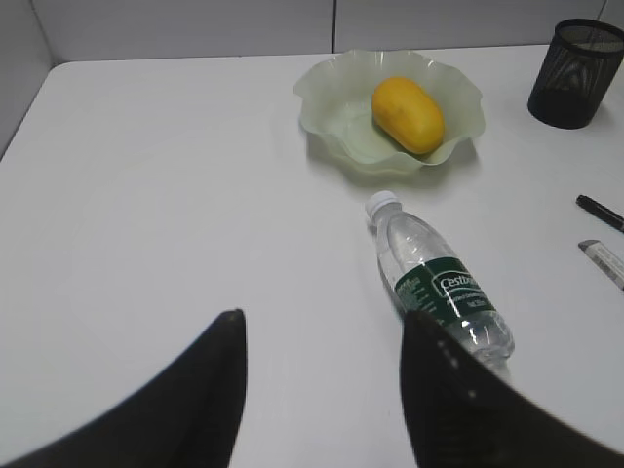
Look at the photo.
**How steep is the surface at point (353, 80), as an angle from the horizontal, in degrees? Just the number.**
56

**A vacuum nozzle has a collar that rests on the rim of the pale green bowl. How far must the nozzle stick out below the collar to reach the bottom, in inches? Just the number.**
2.0

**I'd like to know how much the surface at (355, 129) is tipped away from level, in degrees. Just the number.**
1

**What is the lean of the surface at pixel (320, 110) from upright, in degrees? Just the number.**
30

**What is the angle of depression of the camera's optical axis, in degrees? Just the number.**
50

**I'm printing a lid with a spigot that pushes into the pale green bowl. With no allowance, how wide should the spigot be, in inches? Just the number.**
7.4

